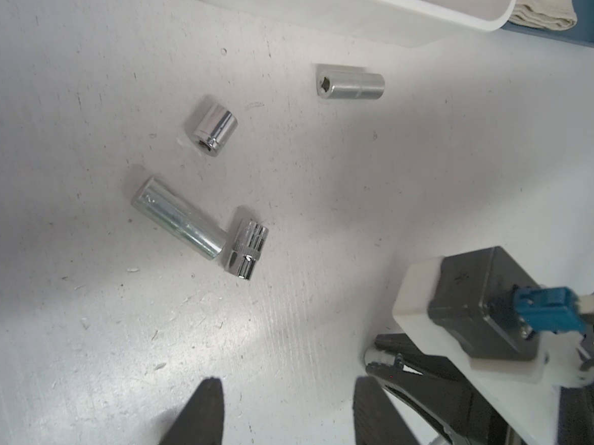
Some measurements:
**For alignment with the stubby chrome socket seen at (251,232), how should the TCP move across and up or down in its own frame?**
left 7 millimetres, down 20 millimetres

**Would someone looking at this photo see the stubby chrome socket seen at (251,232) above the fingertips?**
yes

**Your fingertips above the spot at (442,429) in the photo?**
yes

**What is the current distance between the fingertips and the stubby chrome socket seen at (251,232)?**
102 millimetres

